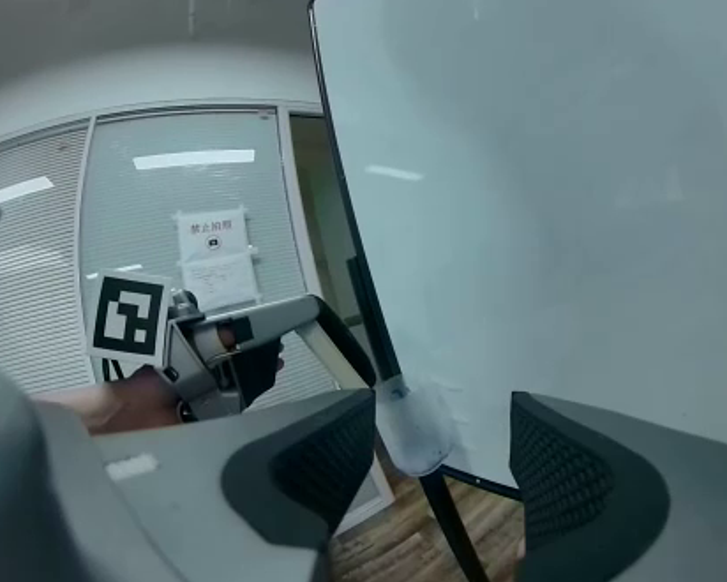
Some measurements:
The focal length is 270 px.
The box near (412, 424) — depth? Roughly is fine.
27 centimeters
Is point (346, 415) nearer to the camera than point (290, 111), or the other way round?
point (346, 415)
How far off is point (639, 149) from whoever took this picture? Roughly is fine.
8 centimeters
